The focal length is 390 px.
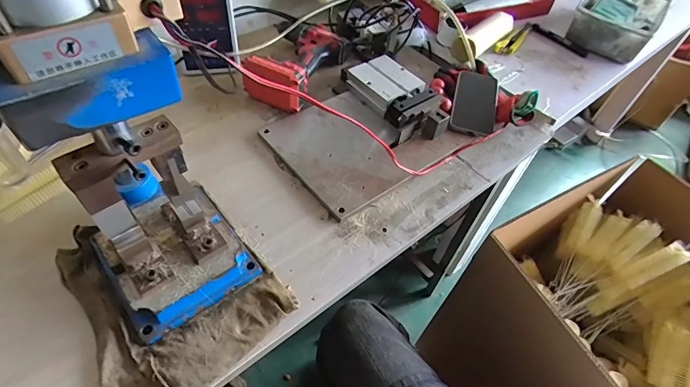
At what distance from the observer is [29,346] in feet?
1.397

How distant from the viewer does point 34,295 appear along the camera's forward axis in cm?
45.7

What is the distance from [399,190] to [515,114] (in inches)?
10.80

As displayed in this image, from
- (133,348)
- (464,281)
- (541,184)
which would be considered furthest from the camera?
(541,184)

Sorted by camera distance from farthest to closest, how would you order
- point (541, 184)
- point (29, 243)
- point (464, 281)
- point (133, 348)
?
point (541, 184)
point (464, 281)
point (29, 243)
point (133, 348)

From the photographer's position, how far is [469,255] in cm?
129.7

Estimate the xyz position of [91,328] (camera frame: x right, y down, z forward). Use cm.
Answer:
(-28.6, 15.3, 44.0)

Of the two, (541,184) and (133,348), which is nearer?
(133,348)

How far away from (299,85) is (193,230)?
0.319 m

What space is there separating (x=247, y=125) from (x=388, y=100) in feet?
0.813

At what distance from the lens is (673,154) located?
1729 millimetres

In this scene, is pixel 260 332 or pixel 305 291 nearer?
pixel 260 332

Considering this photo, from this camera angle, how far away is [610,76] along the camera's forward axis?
902 millimetres

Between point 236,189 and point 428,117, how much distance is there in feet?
1.095

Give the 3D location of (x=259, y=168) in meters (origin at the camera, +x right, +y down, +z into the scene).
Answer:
(-0.135, -0.040, 0.614)

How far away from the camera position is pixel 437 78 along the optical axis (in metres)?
0.779

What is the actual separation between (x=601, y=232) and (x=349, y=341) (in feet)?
1.798

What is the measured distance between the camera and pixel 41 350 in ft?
1.393

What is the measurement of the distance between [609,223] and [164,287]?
0.784 meters

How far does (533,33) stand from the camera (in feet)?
3.087

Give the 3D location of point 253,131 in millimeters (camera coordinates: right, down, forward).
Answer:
(-155, -106, 662)

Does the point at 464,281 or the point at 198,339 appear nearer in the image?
the point at 198,339

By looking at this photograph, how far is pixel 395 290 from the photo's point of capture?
1279 millimetres
